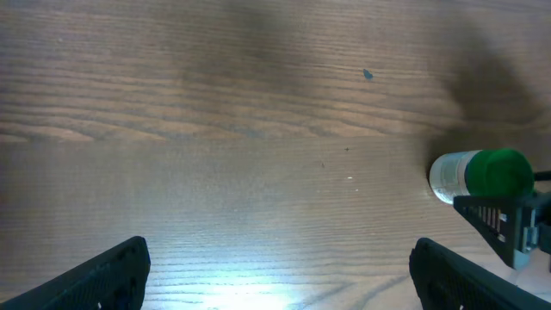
The scene depth at the spot at pixel (229, 292) is 31.0 cm.
Looking at the spot at pixel (416, 252) and the spot at pixel (298, 46), the camera sits closer to the spot at pixel (416, 252).
The camera is separated from the spot at pixel (318, 78) by 35.2 cm.
Going straight from the spot at pixel (229, 292) to the spot at pixel (416, 252) covers 26.7 cm.
The spot at pixel (114, 289) is at a depth of 7.8 cm.
